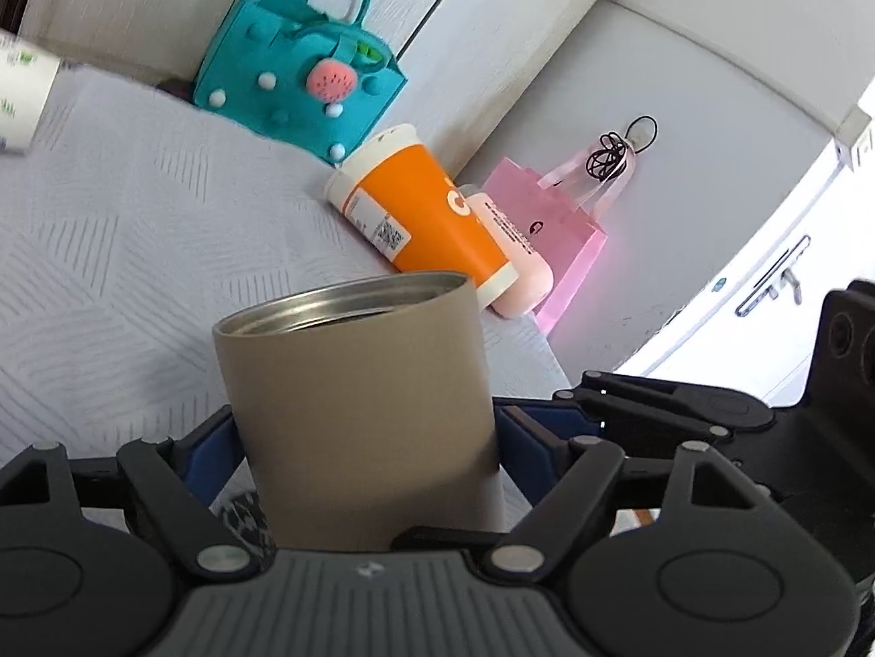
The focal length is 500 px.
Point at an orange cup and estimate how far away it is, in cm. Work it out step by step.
Pixel: (392, 190)
Edges: (358, 149), (491, 302)
Span in pixels = sqrt((491 - 358)^2 + (302 - 149)^2) = 203 px
True span ≈ 13.5 cm
Distance from the camera = focal length * true span / span in pixels = 500 * 13.5 / 203 = 33.3 cm
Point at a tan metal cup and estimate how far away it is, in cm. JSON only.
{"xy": [359, 392], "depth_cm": 10.3}
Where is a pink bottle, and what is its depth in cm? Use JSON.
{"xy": [534, 284], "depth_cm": 39.0}
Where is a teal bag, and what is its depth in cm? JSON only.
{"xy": [302, 78], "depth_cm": 69.1}
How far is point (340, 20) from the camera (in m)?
0.815
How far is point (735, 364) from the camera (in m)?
0.855
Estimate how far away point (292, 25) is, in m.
0.623
